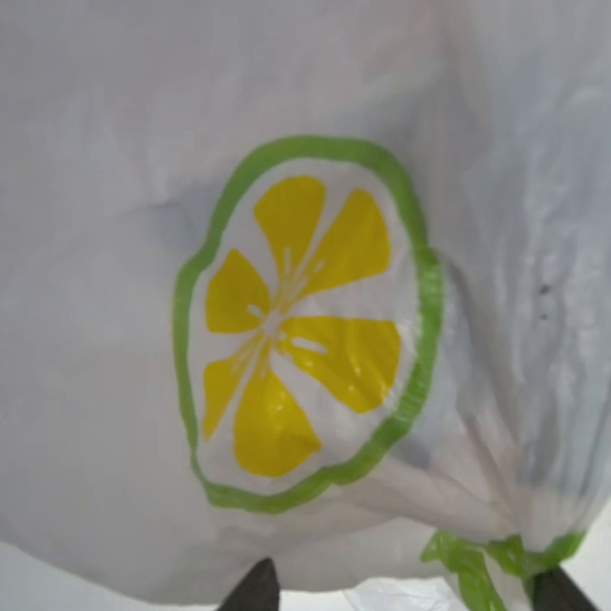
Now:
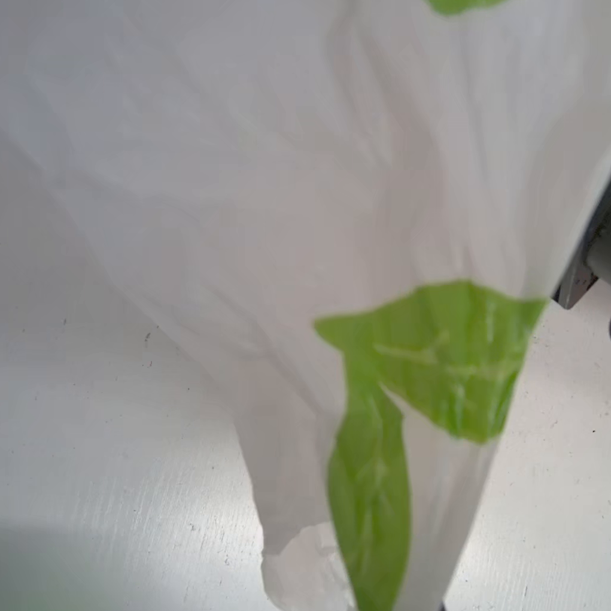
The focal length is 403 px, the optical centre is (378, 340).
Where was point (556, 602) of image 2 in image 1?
hidden
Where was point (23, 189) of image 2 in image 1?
out of view
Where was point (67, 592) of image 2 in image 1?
out of view
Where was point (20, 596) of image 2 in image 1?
out of view
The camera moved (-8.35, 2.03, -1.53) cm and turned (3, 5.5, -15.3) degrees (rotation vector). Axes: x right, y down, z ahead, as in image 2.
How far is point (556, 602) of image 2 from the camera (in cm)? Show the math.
Same point in image 1: hidden, so can't triangulate
Depth ≈ 29.6 cm
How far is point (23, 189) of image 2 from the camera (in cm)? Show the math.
Same point in image 1: out of view, so can't triangulate
Depth ≈ 20.1 cm
